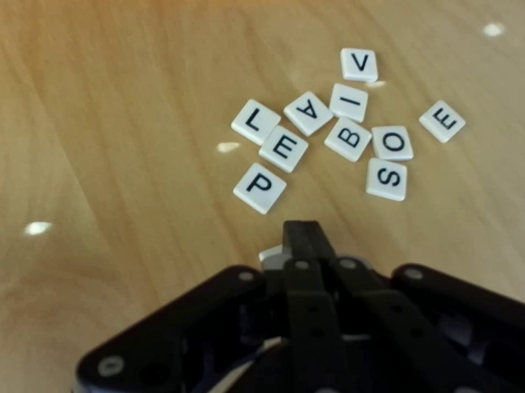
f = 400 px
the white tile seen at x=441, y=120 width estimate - 0.7 inches
